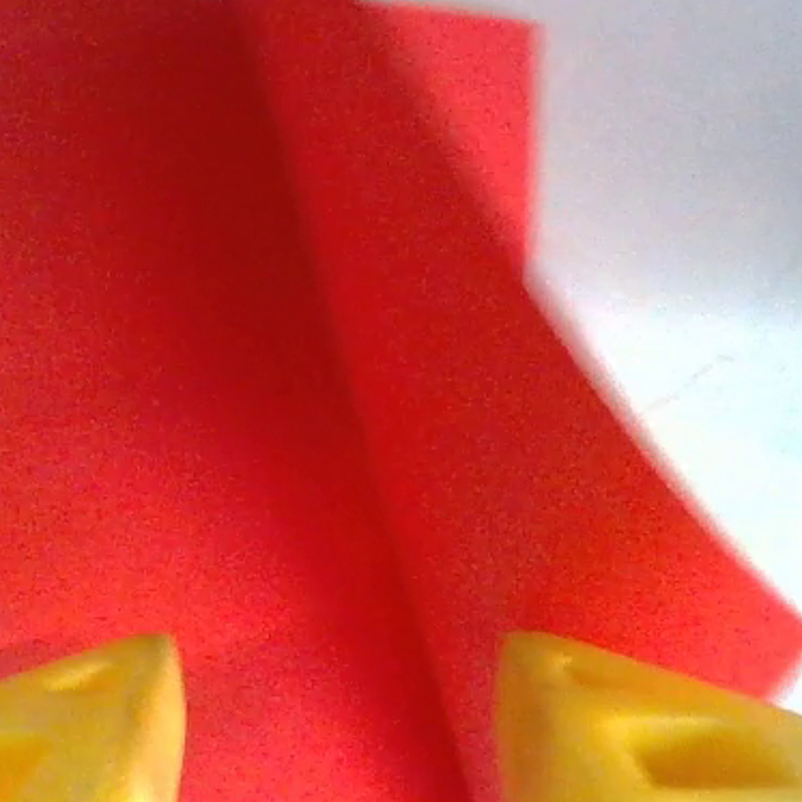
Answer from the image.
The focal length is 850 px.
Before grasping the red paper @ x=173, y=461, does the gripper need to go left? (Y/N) Y
